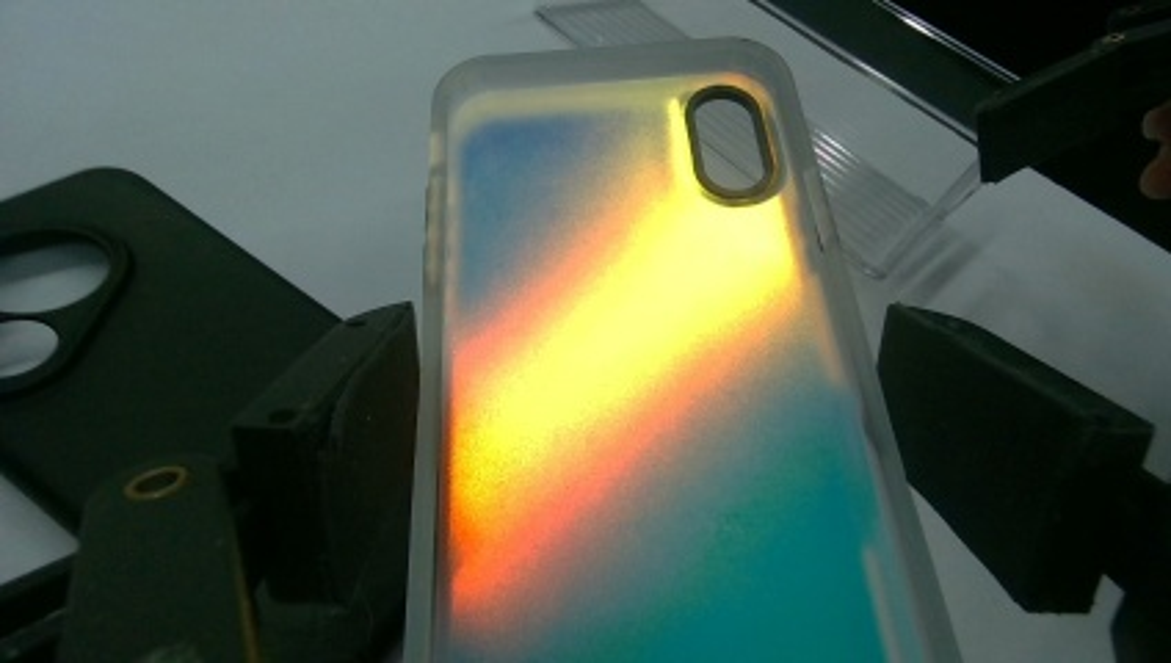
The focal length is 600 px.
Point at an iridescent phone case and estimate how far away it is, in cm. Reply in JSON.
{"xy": [664, 517], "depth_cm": 8.2}
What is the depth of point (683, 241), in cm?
9.6
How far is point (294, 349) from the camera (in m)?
0.16
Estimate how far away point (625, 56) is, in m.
0.11
